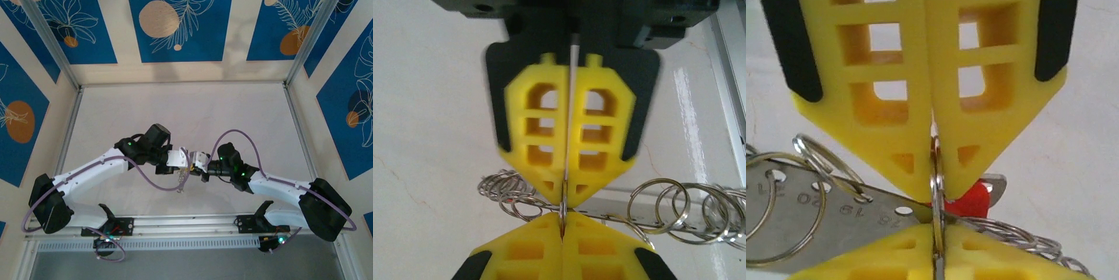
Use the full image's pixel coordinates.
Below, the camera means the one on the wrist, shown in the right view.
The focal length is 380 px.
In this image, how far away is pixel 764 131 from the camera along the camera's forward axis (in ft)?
0.93

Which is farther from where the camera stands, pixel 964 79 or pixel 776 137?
pixel 964 79

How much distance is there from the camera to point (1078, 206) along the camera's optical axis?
281mm

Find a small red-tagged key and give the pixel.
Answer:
[977,197]

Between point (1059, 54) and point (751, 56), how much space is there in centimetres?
32.7

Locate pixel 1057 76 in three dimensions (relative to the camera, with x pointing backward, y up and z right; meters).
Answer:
(-0.068, 0.012, 0.023)

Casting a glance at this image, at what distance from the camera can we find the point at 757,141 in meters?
0.28

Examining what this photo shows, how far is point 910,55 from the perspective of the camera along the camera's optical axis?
6.4 centimetres

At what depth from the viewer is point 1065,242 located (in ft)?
0.86

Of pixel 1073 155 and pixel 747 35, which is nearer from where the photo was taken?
pixel 1073 155

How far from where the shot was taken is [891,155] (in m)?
0.08

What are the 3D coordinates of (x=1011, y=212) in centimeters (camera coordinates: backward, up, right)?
(-27.0, -5.1, 5.5)

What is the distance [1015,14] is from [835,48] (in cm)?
3.1

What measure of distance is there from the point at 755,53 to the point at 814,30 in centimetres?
31.3

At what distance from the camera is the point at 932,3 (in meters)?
0.06

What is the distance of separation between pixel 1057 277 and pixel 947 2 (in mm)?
51

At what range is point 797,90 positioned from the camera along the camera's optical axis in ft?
0.22
